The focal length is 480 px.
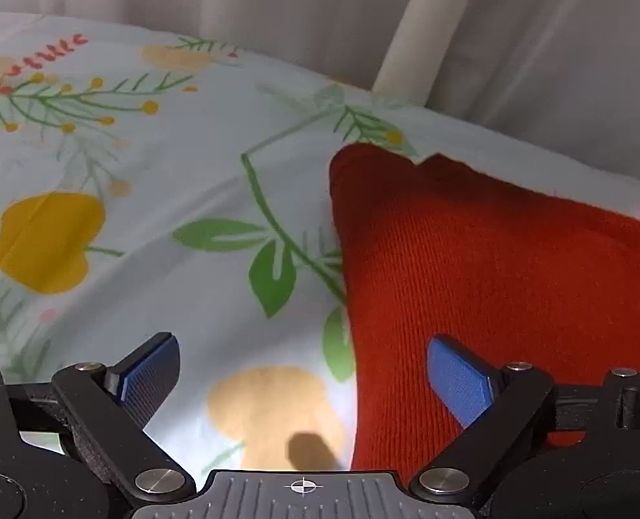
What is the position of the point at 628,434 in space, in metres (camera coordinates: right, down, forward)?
(0.052, 0.031, 0.066)

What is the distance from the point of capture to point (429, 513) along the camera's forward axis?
0.06m

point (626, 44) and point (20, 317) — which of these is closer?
point (20, 317)

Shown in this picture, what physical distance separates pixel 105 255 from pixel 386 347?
16.1 centimetres

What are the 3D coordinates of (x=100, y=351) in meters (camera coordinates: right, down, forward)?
(-0.106, 0.046, 0.214)

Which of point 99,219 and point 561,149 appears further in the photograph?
point 561,149

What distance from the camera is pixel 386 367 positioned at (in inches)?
7.57

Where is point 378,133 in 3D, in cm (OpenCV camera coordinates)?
(4.8, -10.3, 38.4)

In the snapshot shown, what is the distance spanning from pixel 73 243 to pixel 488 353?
8.87 inches

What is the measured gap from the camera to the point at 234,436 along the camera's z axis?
0.669ft

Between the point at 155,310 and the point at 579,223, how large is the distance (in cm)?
27.0

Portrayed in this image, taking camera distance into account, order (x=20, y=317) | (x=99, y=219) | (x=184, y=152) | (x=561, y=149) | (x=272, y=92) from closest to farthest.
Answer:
(x=20, y=317), (x=99, y=219), (x=184, y=152), (x=272, y=92), (x=561, y=149)

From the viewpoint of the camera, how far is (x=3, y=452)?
0.06 metres

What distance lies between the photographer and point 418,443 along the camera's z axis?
0.17 m

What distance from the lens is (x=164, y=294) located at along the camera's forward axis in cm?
24.4

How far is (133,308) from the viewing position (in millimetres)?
234

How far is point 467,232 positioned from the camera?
0.25 m

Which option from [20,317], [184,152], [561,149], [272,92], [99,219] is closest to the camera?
[20,317]

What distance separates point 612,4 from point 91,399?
52.3 centimetres

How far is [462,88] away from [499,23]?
0.09 m

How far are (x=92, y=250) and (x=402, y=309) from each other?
0.17m

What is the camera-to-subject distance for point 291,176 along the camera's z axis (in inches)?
12.92

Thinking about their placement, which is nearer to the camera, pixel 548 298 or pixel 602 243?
pixel 548 298
